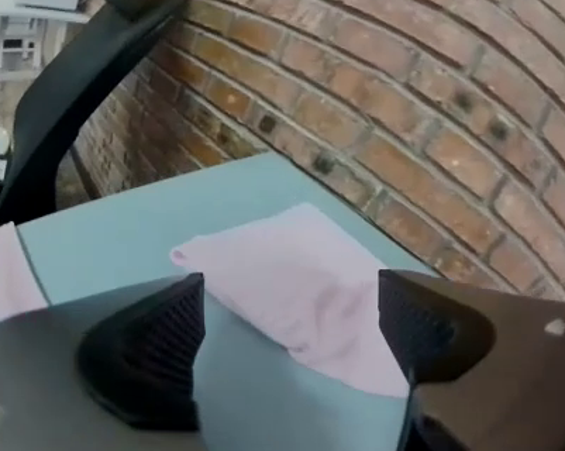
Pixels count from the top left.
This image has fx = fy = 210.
Query: Give an estimate of the distance between the surface at 461,241 and the surface at 216,190. A rough figure will do.
Result: Roughly 13in.
Query: the depth at the surface at 410,223? A rough figure will do.
Result: Roughly 11in.
Query: Give the depth of the surface at 461,241 relative to the camera. A rough figure will do.
Result: Roughly 10in.
Query: Where along the depth axis is the surface at 255,140, counting from the camera? A rough figure will do.
Result: Roughly 13in.
